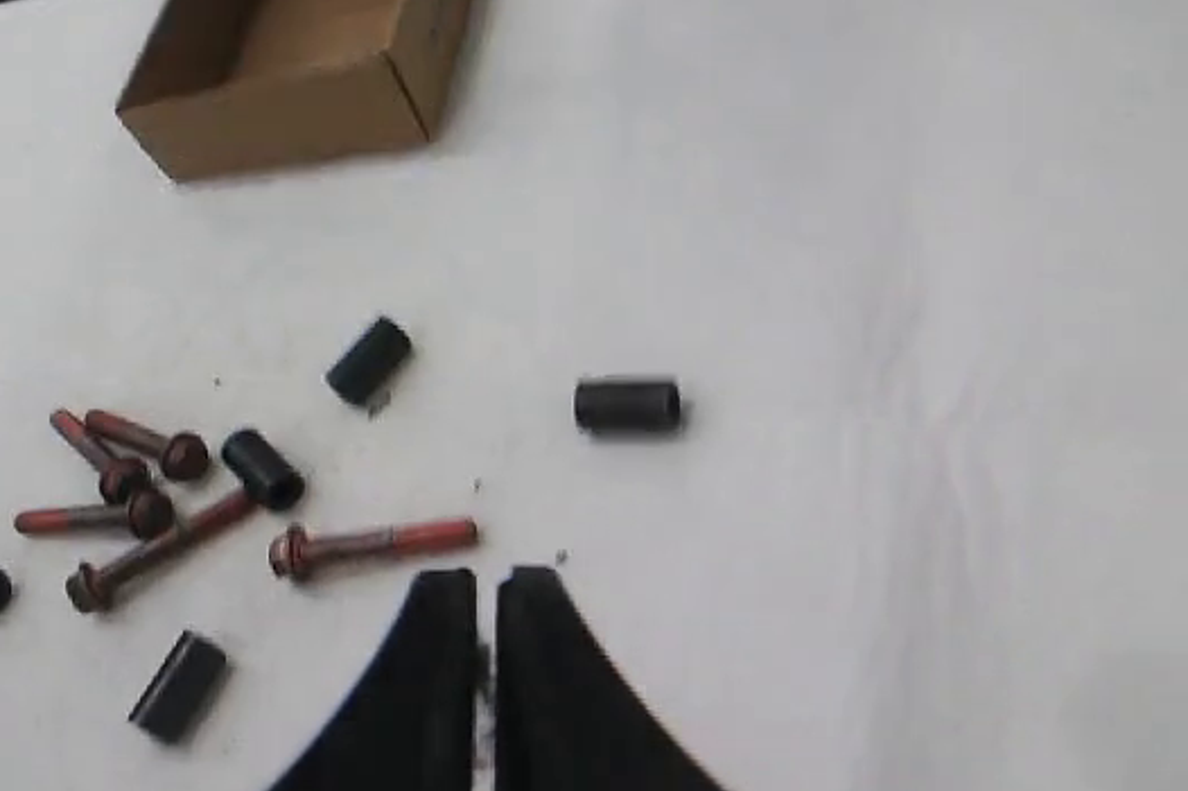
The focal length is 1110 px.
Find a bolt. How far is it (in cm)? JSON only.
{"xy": [376, 539], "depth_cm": 39.5}
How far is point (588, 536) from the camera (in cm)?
37.2
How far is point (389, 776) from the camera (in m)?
0.08
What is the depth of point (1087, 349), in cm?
34.7
